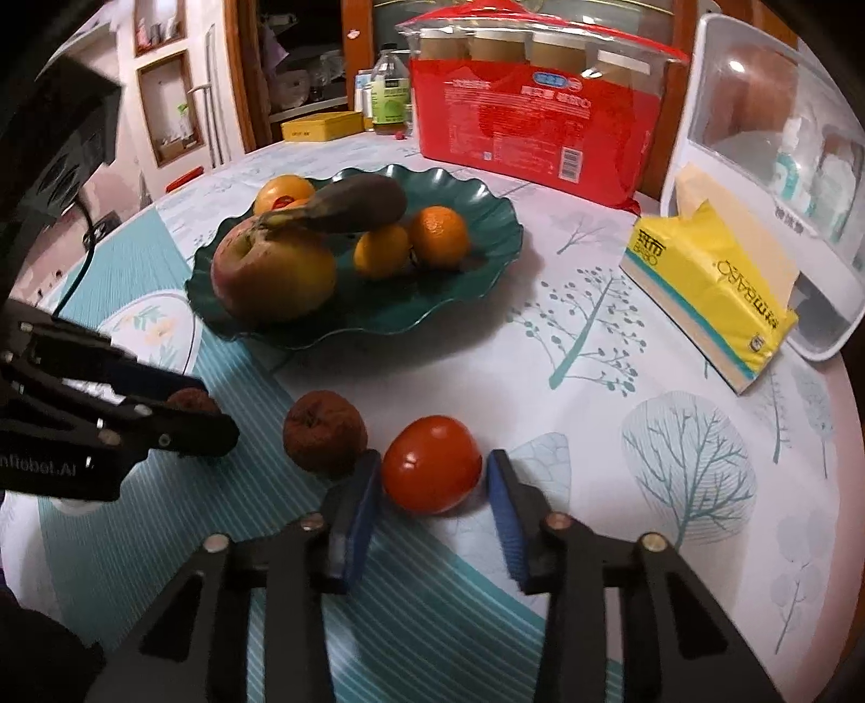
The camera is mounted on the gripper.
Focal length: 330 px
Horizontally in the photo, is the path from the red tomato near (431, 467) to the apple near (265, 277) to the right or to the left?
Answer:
left
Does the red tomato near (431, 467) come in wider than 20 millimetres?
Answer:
yes
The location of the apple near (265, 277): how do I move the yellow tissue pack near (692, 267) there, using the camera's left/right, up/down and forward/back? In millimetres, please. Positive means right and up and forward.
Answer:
(-240, -24, -25)
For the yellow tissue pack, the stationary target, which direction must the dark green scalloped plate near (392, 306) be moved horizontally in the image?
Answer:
right
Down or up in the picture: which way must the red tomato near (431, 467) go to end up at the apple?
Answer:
up
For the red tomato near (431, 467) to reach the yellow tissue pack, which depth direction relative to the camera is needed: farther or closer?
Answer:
farther
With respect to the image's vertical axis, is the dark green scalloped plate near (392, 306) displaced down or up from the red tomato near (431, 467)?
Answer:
up
